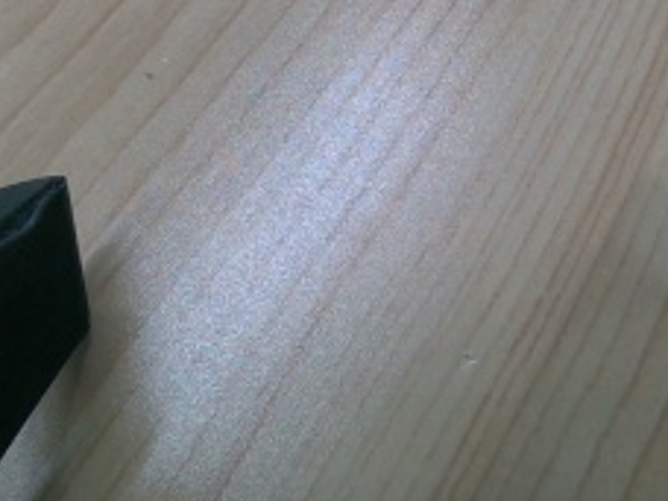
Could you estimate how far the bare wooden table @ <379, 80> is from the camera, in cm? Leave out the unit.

11.1

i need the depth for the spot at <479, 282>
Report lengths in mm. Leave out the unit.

99

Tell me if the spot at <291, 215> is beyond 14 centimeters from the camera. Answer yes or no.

no

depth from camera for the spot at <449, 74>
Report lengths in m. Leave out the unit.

0.111

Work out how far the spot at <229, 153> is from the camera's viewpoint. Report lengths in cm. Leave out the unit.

10.7

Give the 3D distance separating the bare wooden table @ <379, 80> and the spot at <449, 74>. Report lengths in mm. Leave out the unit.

13

